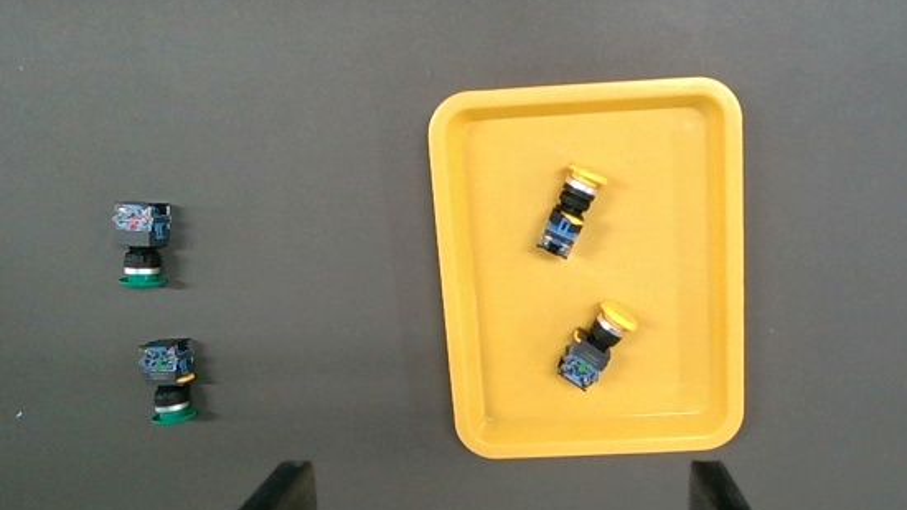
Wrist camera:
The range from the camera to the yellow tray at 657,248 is 22.8in.
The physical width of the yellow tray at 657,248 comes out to 10.4in.
